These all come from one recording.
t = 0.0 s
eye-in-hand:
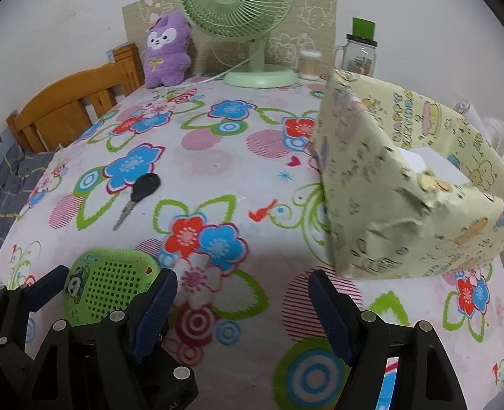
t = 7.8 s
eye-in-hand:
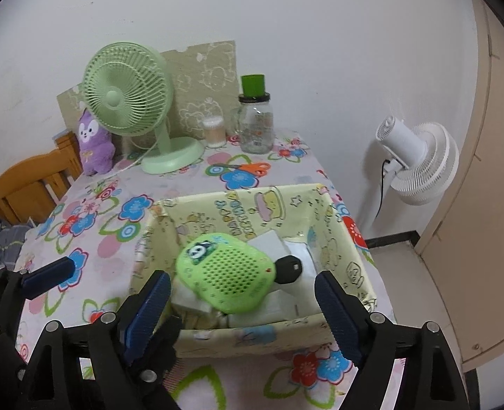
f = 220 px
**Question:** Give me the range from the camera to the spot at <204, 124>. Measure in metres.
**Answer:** about 0.518 m

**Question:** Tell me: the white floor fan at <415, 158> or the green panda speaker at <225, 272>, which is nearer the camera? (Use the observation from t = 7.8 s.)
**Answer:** the green panda speaker

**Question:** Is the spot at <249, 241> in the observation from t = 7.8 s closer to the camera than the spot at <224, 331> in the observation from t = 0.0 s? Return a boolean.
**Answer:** false

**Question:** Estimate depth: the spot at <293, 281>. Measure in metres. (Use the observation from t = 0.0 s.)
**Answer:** about 0.139 m

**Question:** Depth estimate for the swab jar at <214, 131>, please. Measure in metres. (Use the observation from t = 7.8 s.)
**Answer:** about 0.525 m

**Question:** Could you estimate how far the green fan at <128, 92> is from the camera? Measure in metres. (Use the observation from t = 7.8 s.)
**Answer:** about 0.306 m

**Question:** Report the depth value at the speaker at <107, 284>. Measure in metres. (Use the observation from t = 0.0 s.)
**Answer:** about 0.123 m

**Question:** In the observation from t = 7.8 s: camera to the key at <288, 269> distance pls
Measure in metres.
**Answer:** about 0.193 m

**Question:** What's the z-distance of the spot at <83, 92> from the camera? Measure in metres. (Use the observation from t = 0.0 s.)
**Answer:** about 0.505 m

